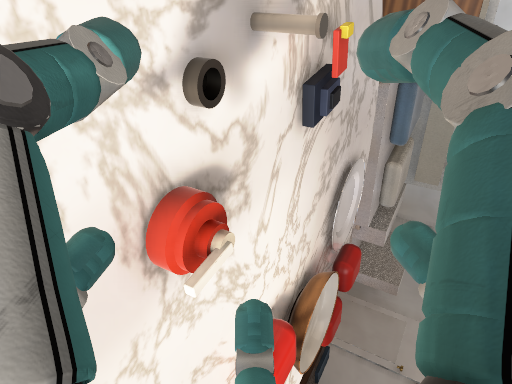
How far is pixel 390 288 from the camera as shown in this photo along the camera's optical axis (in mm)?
3539

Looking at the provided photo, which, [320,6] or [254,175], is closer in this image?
[254,175]

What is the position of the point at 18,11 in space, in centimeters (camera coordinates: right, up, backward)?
(-14.0, 10.6, -22.1)

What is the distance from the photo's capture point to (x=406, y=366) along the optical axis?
11.150 feet

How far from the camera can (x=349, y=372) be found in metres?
3.420

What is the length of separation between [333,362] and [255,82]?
3561 mm

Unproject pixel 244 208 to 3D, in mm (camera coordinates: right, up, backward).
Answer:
(-17, -24, -545)

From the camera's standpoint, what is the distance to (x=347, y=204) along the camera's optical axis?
3.704ft

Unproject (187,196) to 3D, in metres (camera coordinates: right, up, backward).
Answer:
(-0.068, -0.004, -0.370)

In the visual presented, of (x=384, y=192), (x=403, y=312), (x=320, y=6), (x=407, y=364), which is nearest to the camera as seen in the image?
(x=320, y=6)

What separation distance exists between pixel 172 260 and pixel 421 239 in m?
0.267

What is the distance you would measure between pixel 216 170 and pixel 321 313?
0.730 m

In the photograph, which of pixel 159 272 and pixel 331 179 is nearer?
pixel 159 272

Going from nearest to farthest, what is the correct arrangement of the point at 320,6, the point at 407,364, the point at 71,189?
the point at 71,189, the point at 320,6, the point at 407,364

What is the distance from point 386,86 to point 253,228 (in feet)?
7.075

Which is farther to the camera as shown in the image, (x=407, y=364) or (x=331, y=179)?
(x=407, y=364)

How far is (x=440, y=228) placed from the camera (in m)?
0.055

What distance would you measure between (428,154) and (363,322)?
1.765 m

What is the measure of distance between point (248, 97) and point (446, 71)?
0.421 meters

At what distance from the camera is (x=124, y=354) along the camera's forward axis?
388 millimetres

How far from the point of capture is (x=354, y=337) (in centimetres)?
365.3

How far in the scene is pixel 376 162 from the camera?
9.102 ft

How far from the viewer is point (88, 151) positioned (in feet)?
0.944
